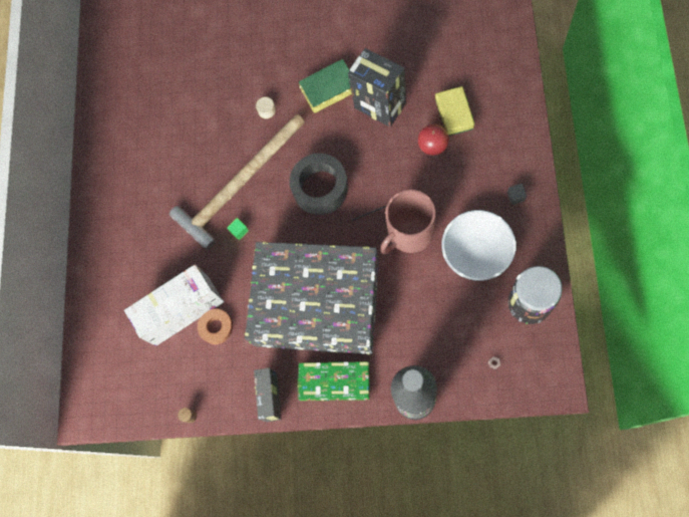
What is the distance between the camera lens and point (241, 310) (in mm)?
1520

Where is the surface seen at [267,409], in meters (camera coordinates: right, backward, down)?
(-0.139, -1.385, 0.271)

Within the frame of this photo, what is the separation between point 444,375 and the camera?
144.5cm

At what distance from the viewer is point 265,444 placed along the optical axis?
2046 mm

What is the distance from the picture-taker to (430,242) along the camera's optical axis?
4.979ft

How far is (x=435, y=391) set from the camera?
4.107 ft

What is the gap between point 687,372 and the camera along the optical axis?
1.435 m

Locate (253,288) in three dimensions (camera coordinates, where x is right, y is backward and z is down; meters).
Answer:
(-0.171, -1.436, 0.056)

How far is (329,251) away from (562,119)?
1084 mm

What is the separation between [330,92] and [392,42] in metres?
0.185

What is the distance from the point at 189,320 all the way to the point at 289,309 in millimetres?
222

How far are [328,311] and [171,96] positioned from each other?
2.038ft

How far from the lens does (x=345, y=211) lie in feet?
5.100

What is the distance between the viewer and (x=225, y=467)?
204.0cm

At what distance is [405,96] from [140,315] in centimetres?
68.4

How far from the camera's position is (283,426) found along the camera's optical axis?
4.758 ft

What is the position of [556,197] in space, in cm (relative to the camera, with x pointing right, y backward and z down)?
(42.0, -151.8, -12.1)

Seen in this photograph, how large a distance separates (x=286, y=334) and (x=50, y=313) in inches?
18.74
